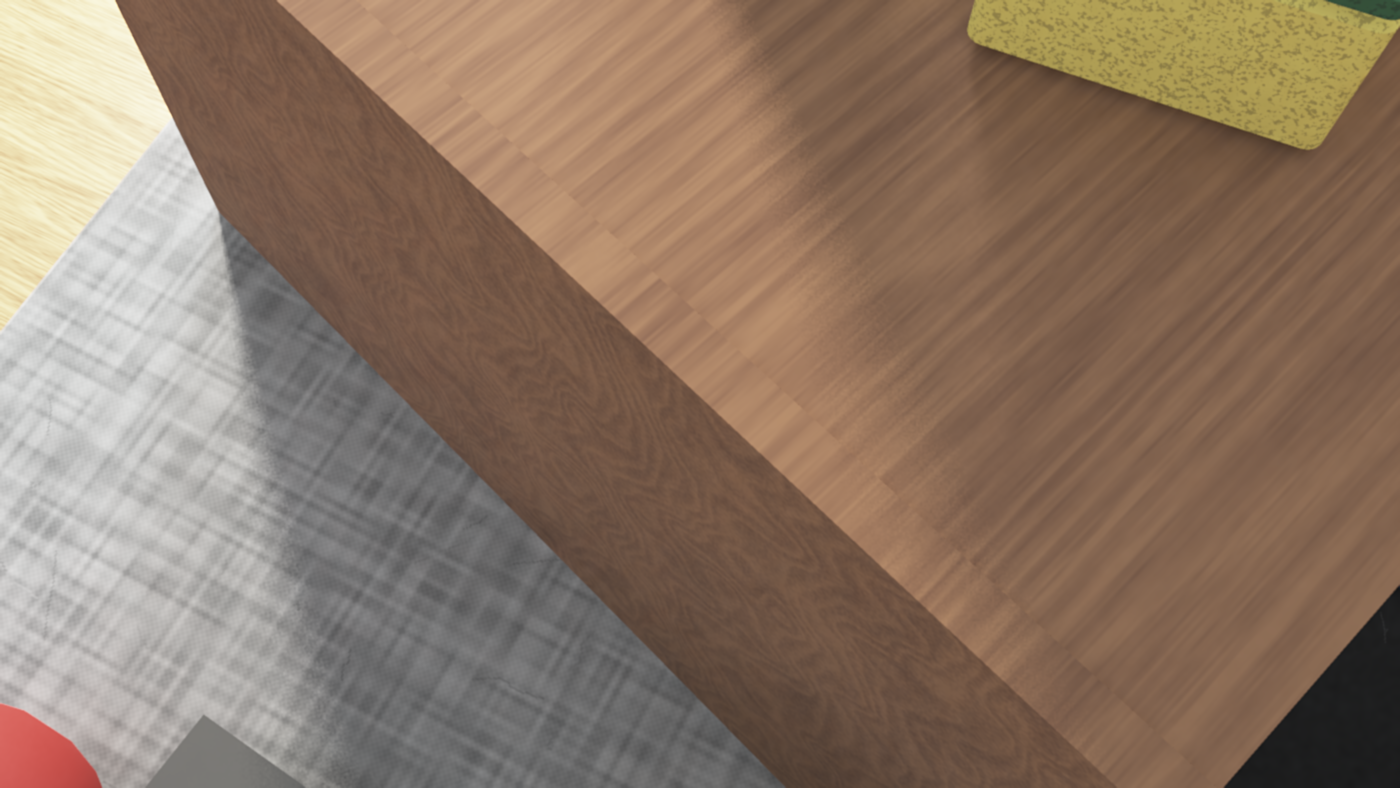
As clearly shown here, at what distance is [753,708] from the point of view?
1.154ft

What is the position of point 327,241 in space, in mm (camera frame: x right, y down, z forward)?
(-86, -35, 364)

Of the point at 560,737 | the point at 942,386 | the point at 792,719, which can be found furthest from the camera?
the point at 560,737

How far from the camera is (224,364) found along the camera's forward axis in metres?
0.43

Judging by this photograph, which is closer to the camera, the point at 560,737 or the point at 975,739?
the point at 975,739

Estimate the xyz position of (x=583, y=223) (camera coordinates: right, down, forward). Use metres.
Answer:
(-0.018, -0.027, 0.249)

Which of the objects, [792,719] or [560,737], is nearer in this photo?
[792,719]

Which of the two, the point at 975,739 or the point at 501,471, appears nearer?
the point at 975,739

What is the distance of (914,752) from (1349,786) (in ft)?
0.51

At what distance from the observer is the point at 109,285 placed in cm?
43.8

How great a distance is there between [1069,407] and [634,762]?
0.19 metres

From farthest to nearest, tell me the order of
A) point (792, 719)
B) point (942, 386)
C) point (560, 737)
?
point (560, 737) > point (792, 719) > point (942, 386)

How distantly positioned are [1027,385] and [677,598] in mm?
120

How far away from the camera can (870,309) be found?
0.800 feet

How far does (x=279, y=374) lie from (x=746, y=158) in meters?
0.21

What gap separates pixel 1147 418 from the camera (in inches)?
9.32

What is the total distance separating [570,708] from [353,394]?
10.5cm

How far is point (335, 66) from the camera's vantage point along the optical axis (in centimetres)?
26.5

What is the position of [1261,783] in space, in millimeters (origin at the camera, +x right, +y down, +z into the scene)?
(133, 92, 373)

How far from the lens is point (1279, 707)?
0.22 metres

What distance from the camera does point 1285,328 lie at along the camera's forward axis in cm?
24.4

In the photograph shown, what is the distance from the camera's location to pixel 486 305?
0.29 m

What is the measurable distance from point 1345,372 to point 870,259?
2.93 inches
